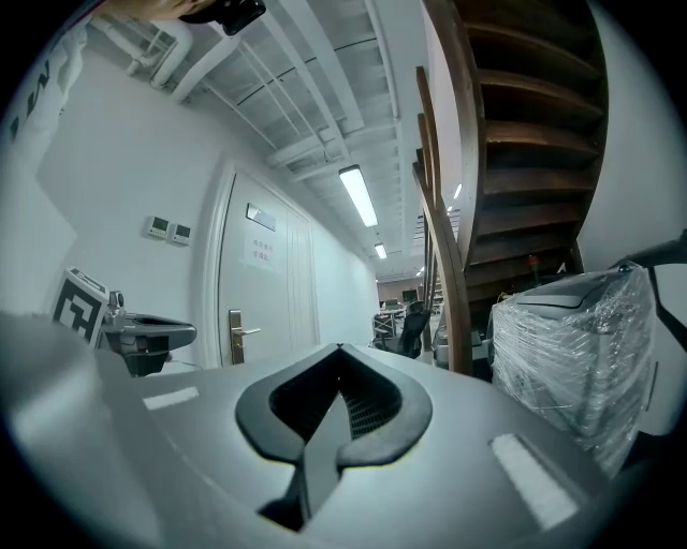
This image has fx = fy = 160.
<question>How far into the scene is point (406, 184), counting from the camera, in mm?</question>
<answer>Its depth is about 1585mm.</answer>
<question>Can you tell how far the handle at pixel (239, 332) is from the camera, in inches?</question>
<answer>28.7in or so.</answer>
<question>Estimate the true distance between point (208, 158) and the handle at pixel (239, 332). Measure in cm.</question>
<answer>About 98.5cm.</answer>
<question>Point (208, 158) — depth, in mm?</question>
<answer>Maybe 643mm.</answer>
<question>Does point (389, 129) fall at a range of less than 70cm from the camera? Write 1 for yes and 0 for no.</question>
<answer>0</answer>
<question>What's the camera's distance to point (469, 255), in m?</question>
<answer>About 0.904m from the camera.</answer>
